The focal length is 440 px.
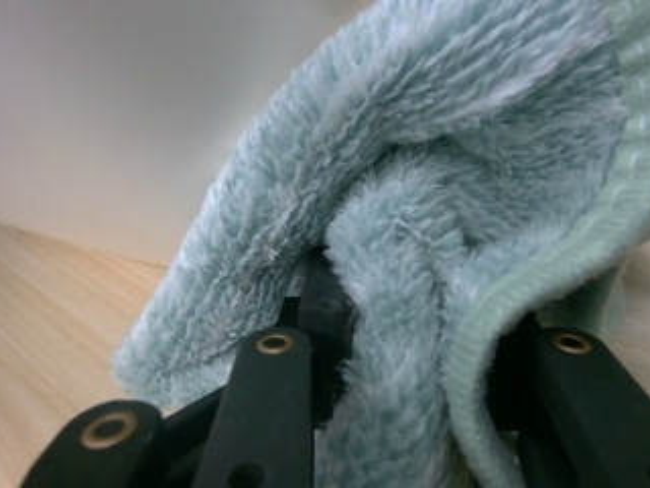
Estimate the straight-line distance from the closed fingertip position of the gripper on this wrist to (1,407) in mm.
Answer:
194

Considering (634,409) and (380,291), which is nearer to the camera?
(634,409)

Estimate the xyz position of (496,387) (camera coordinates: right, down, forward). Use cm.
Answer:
(3.0, 2.5, 7.5)

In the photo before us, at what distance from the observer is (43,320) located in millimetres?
218

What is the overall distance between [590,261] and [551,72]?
28 millimetres

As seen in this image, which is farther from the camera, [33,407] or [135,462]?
[33,407]

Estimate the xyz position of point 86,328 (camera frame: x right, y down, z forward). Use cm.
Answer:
(-10.6, 3.8, 20.3)

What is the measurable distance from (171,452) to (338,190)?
48 mm

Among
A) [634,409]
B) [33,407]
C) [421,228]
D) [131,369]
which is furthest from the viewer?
[33,407]

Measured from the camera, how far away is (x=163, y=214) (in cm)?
20.3

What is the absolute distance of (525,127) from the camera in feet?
0.212

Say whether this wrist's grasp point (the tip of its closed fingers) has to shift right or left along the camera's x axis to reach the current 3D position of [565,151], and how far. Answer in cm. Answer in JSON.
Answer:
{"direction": "right", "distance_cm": 1.9}

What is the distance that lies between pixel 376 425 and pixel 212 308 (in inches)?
1.53

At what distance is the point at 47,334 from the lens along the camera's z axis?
0.695 ft

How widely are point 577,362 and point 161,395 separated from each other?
0.084m

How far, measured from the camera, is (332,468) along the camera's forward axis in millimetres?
78

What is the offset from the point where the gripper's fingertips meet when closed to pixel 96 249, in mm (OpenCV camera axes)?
(-128, -4, 112)

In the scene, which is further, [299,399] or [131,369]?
[131,369]

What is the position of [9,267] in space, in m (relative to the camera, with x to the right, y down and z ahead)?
(-0.169, 0.013, 0.249)

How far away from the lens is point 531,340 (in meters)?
0.069

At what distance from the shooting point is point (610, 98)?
0.058 metres

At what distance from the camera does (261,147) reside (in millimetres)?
75

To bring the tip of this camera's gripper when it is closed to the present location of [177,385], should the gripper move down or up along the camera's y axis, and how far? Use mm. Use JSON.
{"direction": "down", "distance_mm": 25}

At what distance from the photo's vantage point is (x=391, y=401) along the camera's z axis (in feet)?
0.240

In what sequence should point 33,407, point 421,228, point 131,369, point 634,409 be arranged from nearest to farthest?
point 634,409, point 421,228, point 131,369, point 33,407

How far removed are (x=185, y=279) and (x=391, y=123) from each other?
4.9cm

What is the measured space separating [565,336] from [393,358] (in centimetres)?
2.9
